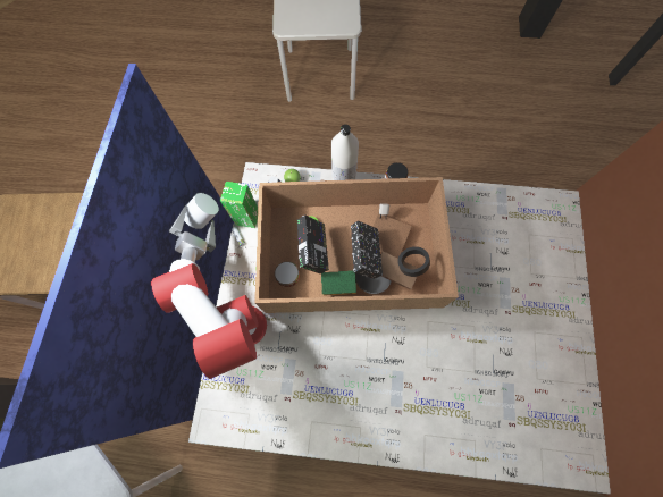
Prompt: How much distance lies between the mug seen at <200, 210> and point <372, 165>, point to point? Report lengths in feet. Return JSON.
Response: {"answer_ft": 4.0}

Prompt: How much distance lies between the box seen at <240, 204> and point <326, 210>, point to point? Report lengths in feet. Return JSON.
Response: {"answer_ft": 1.1}

Prompt: How much distance lies between point <270, 213> and point <334, 287>, point to point? Report lengths in feet. Return JSON.
Response: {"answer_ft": 1.2}

Prompt: How much distance lies between point <418, 487> and point <327, 362>, point to point? Report lengths in feet. Return JSON.
Response: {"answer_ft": 2.9}

Prompt: Which is closer to where the photo was taken from, point <372, 165> or point <327, 362>? Return JSON.
Response: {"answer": "point <327, 362>"}

Prompt: In this picture, how far from the camera is the mug seen at <200, 210>? Report lengths in feet. Return JSON.
Response: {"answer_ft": 4.0}

Prompt: Depth to the box seen at <240, 204>, please. Report lengths in feet. Return JSON.
Response: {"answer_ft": 3.9}

Prompt: how far away is point <334, 287> from the camera in this shot
Report lengths in feet. Return JSON.
Response: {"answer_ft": 4.0}

